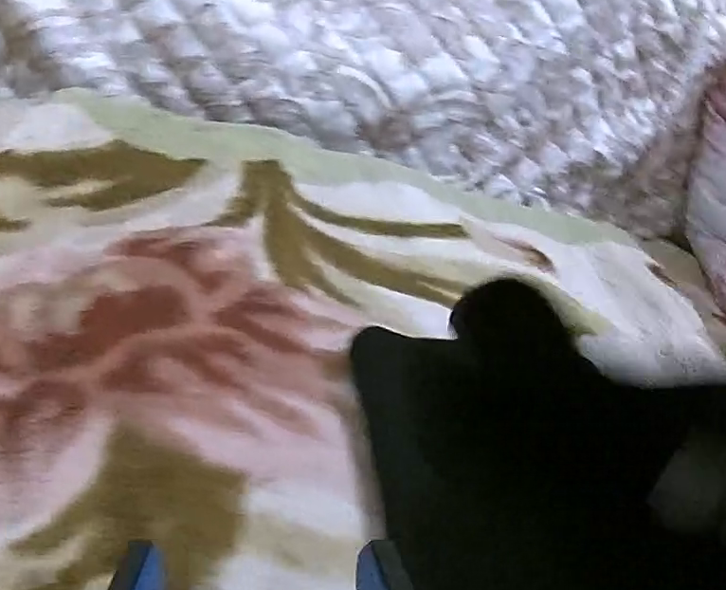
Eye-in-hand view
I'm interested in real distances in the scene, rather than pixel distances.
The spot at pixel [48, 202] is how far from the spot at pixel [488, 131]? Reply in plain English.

Approximately 39.2 centimetres.

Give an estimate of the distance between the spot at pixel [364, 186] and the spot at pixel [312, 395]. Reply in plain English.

Estimated: 22.3 centimetres.

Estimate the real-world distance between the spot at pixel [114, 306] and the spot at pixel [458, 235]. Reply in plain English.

I'd say 23.6 centimetres.

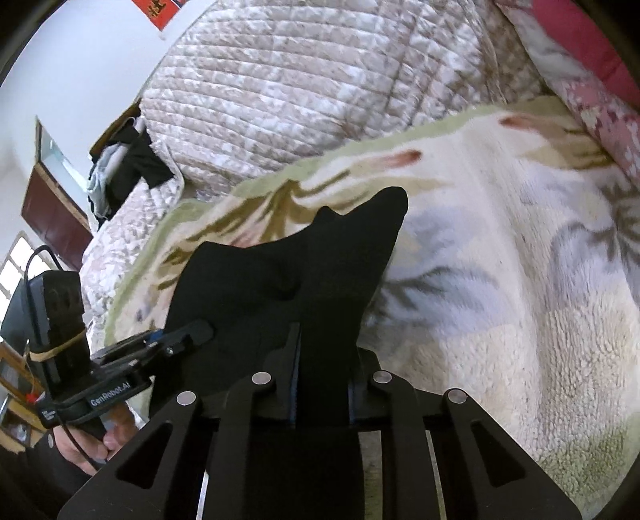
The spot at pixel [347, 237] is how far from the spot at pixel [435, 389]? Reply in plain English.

Approximately 10.9 centimetres.

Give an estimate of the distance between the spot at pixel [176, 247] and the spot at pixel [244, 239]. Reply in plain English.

Estimated: 18.5 centimetres.

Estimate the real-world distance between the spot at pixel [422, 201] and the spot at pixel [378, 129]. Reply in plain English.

I'd say 24.9 centimetres.

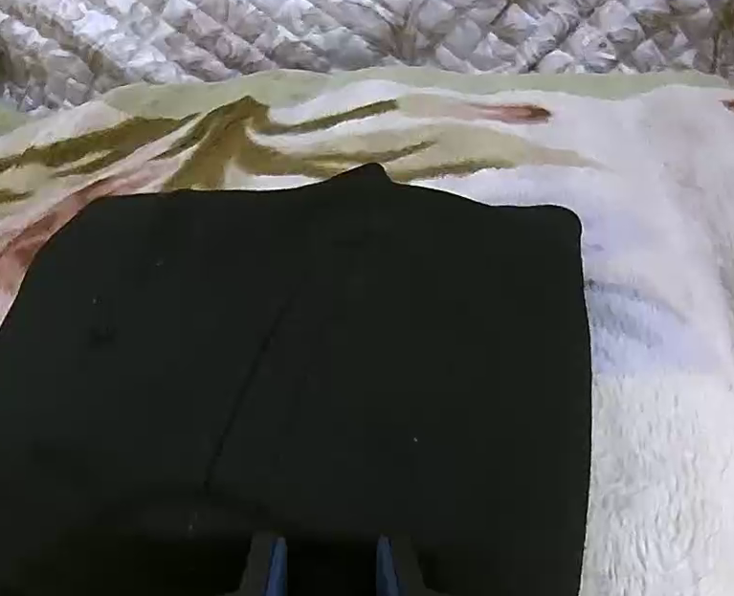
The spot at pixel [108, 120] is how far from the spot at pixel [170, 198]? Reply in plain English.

Approximately 27.3 centimetres.

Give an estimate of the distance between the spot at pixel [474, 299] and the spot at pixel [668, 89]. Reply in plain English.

Estimated: 30.4 centimetres.

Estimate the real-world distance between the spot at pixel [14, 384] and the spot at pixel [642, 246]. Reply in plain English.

I'd say 24.0 centimetres.

